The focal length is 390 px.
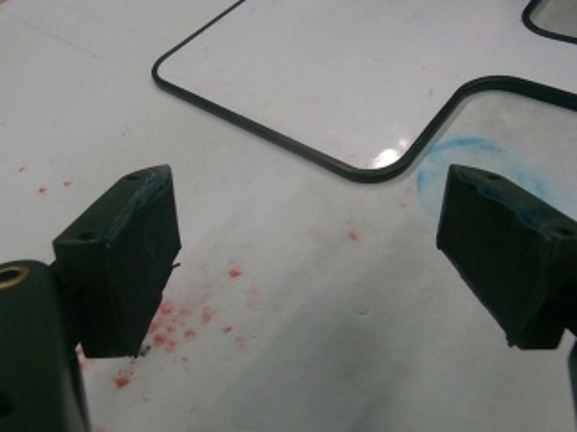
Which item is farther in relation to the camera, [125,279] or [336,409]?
[336,409]

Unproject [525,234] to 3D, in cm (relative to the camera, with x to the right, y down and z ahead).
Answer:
(4.7, 0.4, 7.8)

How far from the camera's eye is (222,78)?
21.0 cm

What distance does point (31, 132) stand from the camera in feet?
0.699

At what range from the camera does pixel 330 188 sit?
15.9 centimetres

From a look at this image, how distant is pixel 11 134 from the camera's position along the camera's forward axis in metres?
0.215

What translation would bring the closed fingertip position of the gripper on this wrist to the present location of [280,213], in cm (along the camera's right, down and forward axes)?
(-0.8, 0.3, 4.9)

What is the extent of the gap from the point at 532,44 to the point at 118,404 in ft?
0.760

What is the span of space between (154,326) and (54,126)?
14.1 centimetres

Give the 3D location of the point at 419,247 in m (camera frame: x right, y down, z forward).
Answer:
(0.046, 0.011, 0.139)

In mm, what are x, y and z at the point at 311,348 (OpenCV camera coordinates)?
(7, 42, 124)

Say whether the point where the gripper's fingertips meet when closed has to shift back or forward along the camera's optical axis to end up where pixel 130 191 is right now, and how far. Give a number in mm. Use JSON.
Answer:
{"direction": "back", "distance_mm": 17}

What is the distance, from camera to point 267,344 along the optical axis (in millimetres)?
127

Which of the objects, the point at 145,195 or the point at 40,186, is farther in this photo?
the point at 40,186

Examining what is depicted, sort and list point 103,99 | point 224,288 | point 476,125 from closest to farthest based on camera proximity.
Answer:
point 224,288, point 476,125, point 103,99

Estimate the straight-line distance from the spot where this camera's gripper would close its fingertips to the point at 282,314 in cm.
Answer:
4.6

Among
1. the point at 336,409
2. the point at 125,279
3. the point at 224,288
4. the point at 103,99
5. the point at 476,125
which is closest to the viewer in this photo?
the point at 125,279

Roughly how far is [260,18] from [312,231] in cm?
15.7

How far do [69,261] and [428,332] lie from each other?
0.102 metres

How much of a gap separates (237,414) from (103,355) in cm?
5.3

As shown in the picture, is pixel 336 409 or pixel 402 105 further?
pixel 402 105

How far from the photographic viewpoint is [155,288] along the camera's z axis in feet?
0.310

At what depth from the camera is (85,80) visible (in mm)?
236

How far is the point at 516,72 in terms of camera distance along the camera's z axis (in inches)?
6.94

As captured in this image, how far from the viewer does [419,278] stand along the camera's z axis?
13.2 centimetres

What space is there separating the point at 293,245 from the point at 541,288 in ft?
0.283

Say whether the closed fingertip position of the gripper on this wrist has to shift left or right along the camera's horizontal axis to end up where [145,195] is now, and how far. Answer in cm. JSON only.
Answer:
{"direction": "left", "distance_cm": 3.8}
